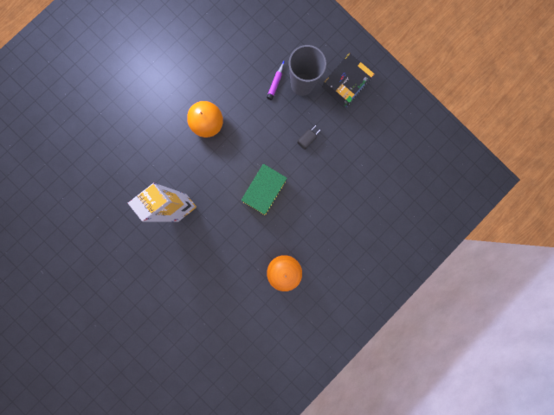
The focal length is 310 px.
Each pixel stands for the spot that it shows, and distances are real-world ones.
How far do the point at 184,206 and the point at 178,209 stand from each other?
14 mm

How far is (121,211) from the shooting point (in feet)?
2.11

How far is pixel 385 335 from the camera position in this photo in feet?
3.46

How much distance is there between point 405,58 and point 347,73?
49.66 inches

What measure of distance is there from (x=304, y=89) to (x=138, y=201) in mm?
384

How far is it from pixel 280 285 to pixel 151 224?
29.5cm

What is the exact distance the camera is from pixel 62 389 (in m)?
0.62

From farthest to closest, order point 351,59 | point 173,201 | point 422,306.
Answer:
point 422,306
point 351,59
point 173,201

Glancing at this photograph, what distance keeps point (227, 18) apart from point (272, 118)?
0.24 meters

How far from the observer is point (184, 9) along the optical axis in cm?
66.7

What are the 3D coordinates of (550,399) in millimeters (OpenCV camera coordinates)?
(468, 330, 529)

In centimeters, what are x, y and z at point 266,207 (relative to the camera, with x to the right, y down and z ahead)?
(-2.1, 0.1, 61.1)

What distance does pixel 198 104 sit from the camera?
59.8 centimetres

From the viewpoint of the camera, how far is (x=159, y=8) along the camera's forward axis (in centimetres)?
66.5

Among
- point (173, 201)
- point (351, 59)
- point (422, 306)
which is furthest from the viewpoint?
point (422, 306)

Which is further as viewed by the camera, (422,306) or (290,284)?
(422,306)

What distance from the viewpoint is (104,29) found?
65.9 centimetres

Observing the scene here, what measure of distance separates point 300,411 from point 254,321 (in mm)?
206

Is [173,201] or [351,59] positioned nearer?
[173,201]

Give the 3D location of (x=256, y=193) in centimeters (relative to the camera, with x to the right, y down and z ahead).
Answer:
(-4.0, -2.8, 61.2)

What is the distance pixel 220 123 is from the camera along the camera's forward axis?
0.61 m

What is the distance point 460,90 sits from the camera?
1.66 m

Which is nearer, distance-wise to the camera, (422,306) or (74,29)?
(74,29)
